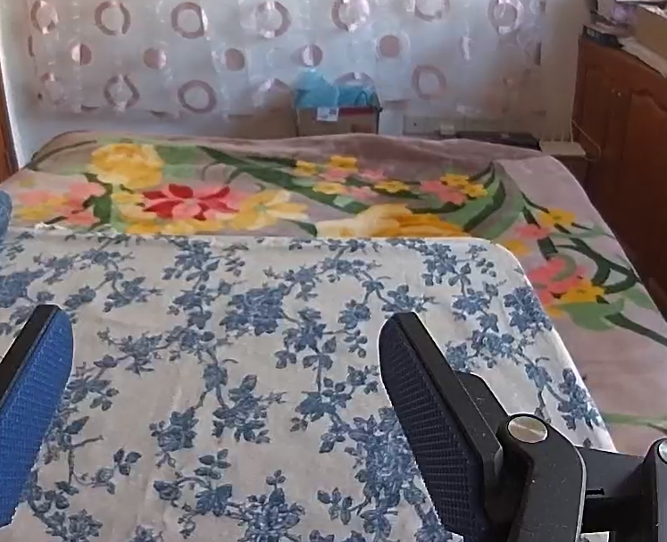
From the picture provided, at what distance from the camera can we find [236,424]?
1.101 feet

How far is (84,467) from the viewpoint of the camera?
29.2 centimetres

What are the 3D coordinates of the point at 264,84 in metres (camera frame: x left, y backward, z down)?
(0.264, -2.084, -0.739)

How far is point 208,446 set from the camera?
32.0cm

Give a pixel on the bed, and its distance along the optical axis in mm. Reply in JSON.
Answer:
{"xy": [241, 473], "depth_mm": 305}

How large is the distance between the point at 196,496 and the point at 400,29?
6.617 feet

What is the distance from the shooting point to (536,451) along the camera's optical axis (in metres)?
0.08

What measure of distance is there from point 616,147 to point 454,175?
91.1 centimetres

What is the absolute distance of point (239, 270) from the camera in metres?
0.48

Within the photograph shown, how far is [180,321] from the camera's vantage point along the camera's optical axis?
0.42m

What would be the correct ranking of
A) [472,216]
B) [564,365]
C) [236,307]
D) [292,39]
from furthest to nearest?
1. [292,39]
2. [472,216]
3. [236,307]
4. [564,365]

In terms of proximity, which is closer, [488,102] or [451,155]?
[451,155]

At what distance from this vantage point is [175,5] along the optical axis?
6.214 ft

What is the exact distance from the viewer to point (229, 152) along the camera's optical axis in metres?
1.41

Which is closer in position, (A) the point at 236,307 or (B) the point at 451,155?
(A) the point at 236,307

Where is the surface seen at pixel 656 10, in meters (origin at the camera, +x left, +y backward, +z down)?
(-1.166, -1.504, -0.803)

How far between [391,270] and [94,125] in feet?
6.80

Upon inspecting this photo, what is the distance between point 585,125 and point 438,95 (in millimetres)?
641
